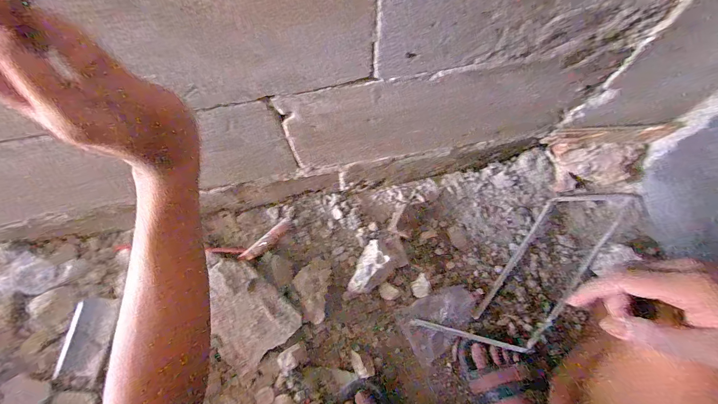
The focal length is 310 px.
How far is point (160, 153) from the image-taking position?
0.739ft

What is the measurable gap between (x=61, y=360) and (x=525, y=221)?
0.941 metres

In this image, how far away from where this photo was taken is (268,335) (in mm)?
559

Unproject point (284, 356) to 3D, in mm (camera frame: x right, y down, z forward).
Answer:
(-134, 279, 561)

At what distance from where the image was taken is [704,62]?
0.491 m

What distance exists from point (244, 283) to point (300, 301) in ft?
0.353

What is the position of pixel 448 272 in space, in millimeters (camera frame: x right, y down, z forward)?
(187, 149, 650)

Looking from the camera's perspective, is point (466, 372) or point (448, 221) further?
point (448, 221)

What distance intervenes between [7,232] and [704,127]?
4.011ft

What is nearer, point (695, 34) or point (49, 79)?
point (49, 79)

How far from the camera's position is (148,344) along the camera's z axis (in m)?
0.243

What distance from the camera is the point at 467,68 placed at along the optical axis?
1.248 feet

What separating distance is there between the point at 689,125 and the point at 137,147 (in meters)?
0.784

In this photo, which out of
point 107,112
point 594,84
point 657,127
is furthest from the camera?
point 657,127

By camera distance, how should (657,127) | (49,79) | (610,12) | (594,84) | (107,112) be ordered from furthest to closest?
(657,127), (594,84), (610,12), (107,112), (49,79)

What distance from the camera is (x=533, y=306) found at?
60.8 cm

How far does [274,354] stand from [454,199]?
19.12 inches

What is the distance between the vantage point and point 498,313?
2.019 ft

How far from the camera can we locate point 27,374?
56.6 cm

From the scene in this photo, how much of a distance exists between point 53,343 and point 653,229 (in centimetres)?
119.0

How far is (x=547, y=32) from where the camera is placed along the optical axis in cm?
35.2

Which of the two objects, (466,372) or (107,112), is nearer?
(107,112)

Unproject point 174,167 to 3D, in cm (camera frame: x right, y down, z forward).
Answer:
(-14.1, -2.6, 23.7)
